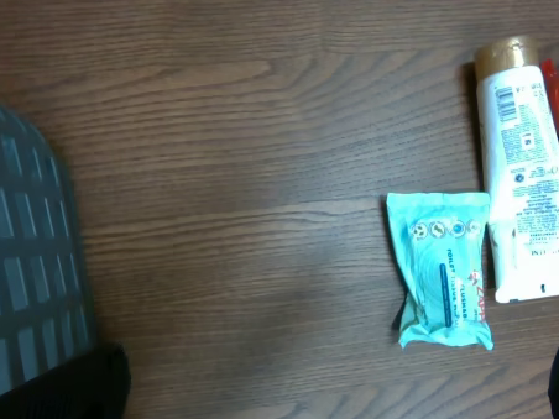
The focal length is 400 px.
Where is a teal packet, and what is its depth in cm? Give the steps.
Pixel: (437, 220)
Opposite edges: (438, 193), (442, 344)
Span in the image = √((442 - 438)² + (344 - 193)²) = 151 px
Real span ≈ 12.1 cm
Distance = focal length · real span / span in the image = 400 · 12.1 / 151 = 32.1 cm
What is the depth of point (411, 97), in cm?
34.8
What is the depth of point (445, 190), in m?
0.349
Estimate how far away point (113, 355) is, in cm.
9.1
